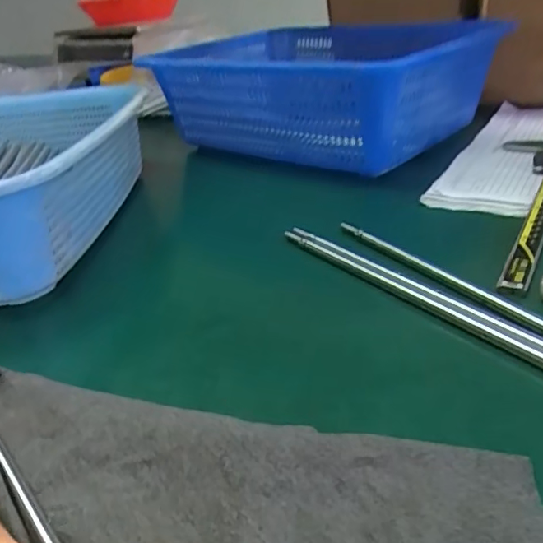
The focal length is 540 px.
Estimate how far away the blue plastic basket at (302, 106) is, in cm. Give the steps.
Edges: (135, 61), (497, 46)
Actual size ≈ 40.6 cm
Apparent size = √((497 − 135)² + (61 − 46)²) = 362 px
Distance from the camera = focal length × actual size ÷ apparent size = 540 × 40.6 ÷ 362 = 60.6 cm
